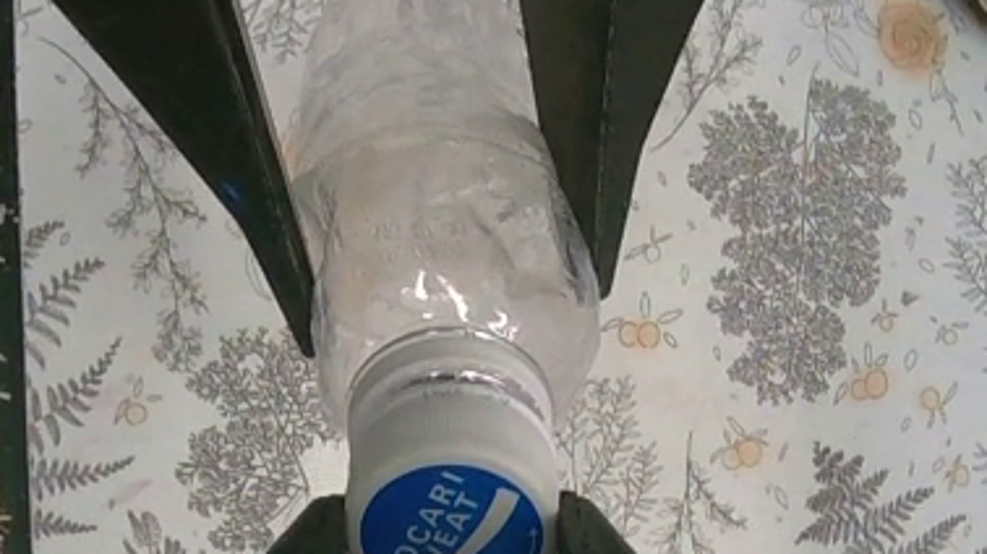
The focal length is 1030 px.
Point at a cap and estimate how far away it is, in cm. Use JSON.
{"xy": [450, 411], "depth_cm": 13.8}
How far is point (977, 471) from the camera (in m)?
0.413
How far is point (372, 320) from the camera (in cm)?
16.4
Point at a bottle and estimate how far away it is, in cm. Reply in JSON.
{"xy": [455, 296], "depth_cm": 16.5}
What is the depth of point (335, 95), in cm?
20.4
